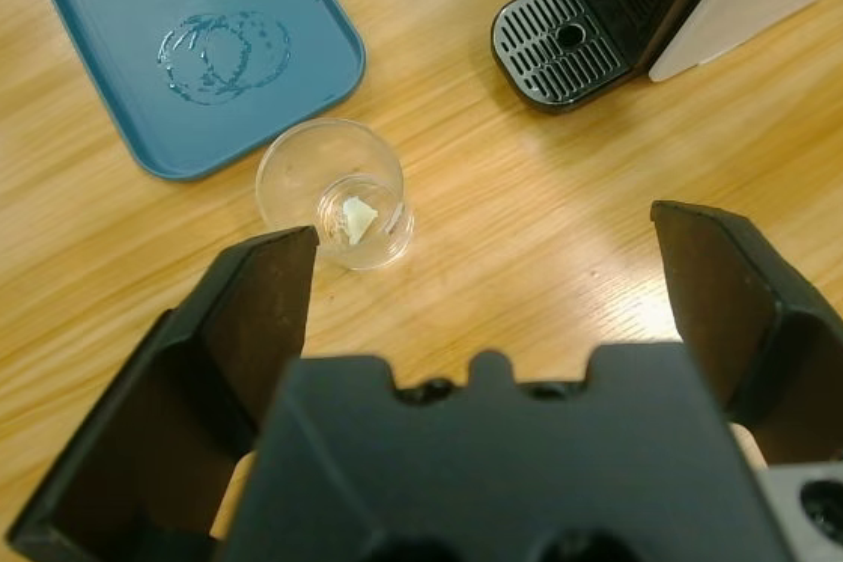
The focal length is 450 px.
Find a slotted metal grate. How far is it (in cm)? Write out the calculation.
Location: (553, 50)
Edge pixels: (510, 76), (594, 20)
Apparent size = √((594 - 510)² + (76 - 20)²) = 101 px
Physical size ≈ 7.2 cm
Depth = focal length × physical size / apparent size = 450 × 7.2 / 101 = 32.1 cm
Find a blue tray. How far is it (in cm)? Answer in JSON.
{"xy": [213, 36], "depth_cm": 31.7}
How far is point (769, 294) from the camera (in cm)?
7.5
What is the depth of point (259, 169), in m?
0.306
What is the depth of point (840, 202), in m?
0.327
